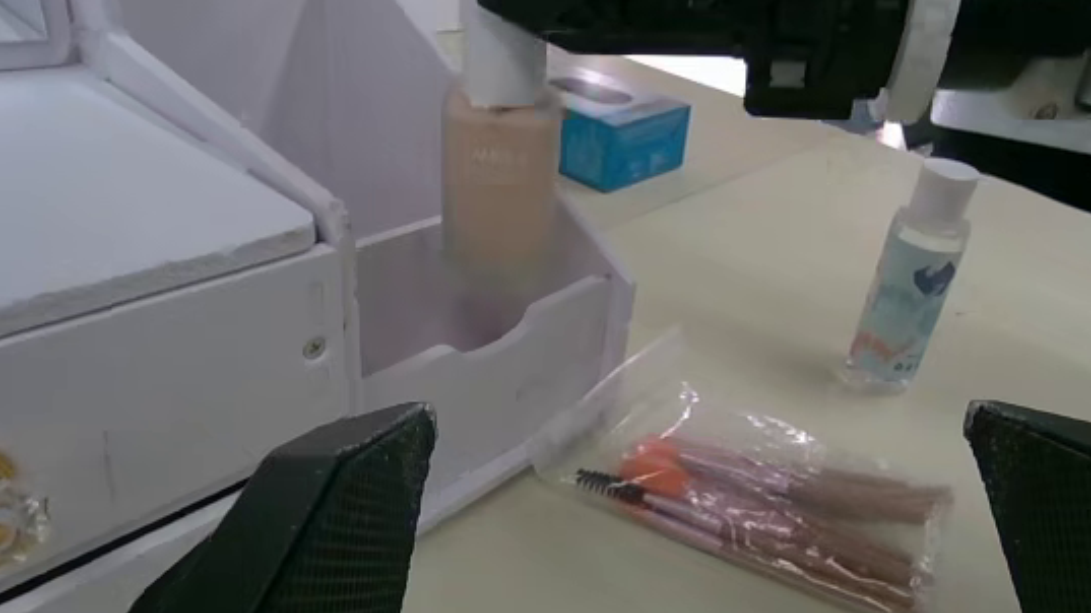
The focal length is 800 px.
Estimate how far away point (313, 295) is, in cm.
17.9
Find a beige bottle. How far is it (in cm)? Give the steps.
Location: (502, 118)
Opposite edges: (443, 130), (559, 130)
Span in the image = 559 − 443 = 116 px
Real span ≈ 3.4 cm
Distance from the camera = focal length × real span / span in the image = 800 × 3.4 / 116 = 23.4 cm
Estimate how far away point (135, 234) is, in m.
0.165
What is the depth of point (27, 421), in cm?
14.1
